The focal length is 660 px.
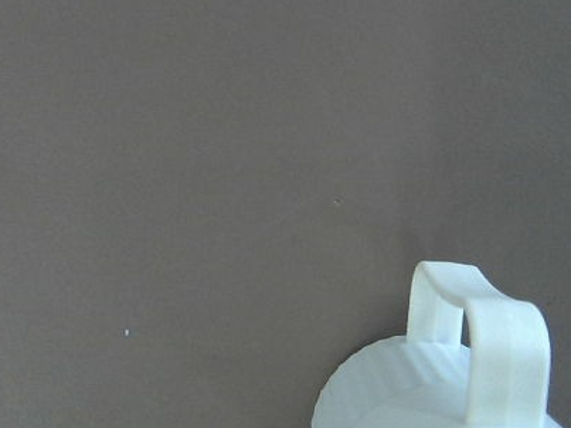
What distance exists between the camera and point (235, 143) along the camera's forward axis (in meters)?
0.239

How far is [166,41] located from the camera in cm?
23.5

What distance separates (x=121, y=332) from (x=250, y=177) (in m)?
0.075

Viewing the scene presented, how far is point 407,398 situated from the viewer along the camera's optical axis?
0.200 meters

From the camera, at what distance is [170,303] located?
0.245 m

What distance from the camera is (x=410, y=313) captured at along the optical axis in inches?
9.55

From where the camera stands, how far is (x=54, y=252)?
0.242 m

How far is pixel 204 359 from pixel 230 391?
0.051 ft

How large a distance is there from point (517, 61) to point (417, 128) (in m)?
0.042

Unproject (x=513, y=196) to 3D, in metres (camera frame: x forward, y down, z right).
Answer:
(0.242, -0.007, 0.082)

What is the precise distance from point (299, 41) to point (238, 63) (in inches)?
0.91

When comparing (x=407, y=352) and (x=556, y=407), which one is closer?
(x=407, y=352)

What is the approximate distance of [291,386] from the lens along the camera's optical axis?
24.9 cm

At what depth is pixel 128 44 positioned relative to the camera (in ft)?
0.769

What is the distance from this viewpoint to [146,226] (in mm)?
242

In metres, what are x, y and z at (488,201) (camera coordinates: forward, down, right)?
(0.242, -0.004, 0.073)

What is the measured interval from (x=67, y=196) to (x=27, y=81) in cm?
4.4

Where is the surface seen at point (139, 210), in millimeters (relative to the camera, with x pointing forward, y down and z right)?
(241, -1, -54)

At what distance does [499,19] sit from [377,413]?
0.464 ft
